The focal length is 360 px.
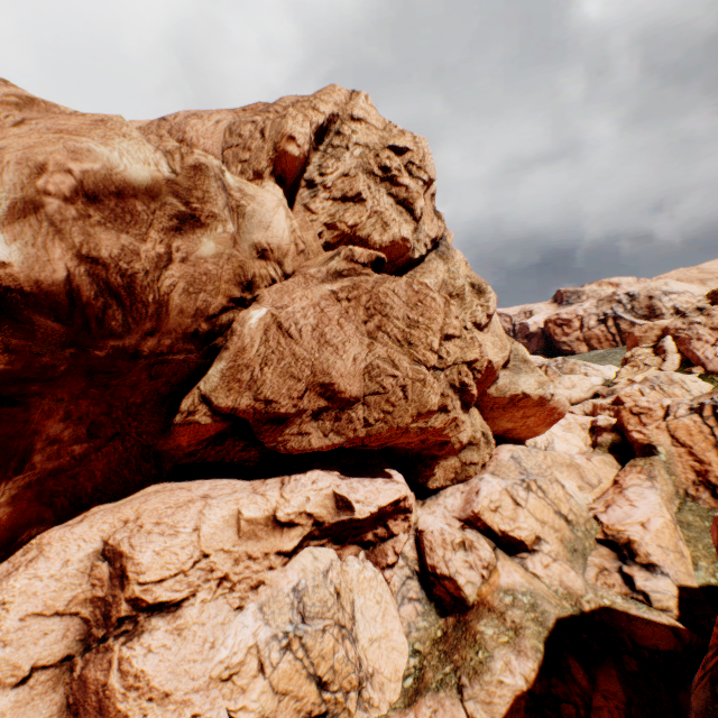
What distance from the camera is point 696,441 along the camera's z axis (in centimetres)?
2388

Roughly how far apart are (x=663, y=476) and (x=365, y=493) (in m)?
21.5

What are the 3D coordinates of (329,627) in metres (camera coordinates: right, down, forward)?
(-1.16, 10.45, 13.96)

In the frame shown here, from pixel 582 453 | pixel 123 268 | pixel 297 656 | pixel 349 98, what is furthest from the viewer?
pixel 582 453

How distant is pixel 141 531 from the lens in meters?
12.3

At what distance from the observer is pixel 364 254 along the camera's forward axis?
18.5 m

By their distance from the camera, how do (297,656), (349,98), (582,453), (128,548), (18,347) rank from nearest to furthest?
(18,347)
(128,548)
(297,656)
(349,98)
(582,453)

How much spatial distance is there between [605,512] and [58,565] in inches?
1052

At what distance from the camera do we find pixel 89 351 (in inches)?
416

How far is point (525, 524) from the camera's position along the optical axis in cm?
1895

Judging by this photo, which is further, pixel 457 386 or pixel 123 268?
pixel 457 386

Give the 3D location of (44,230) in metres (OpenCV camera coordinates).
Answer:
(-7.66, -3.13, 8.73)

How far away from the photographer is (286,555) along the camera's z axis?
14.7 m

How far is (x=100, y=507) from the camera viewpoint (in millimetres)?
14383

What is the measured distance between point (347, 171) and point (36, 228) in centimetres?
1614

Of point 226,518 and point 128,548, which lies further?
point 226,518

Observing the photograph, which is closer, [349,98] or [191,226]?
[191,226]

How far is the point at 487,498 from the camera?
19562mm

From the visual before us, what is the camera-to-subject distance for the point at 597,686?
13445mm

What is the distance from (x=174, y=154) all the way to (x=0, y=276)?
6.95 metres

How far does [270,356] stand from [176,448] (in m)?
6.66

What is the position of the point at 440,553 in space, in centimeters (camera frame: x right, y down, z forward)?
(426, 1020, 1881)

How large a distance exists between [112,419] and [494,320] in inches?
802
